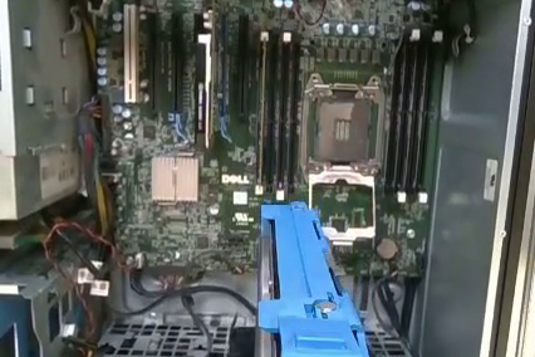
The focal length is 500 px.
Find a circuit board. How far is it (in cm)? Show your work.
Location: (254, 83)
Opposite edges: (106, 113), (435, 113)
Span in the image = 435 − 106 = 329 px
Physical span ≈ 31.4 cm
Depth = focal length × physical span / span in the image = 500 × 31.4 / 329 = 47.7 cm
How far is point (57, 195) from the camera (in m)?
0.407
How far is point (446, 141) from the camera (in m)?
0.470
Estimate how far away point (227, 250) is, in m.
0.501
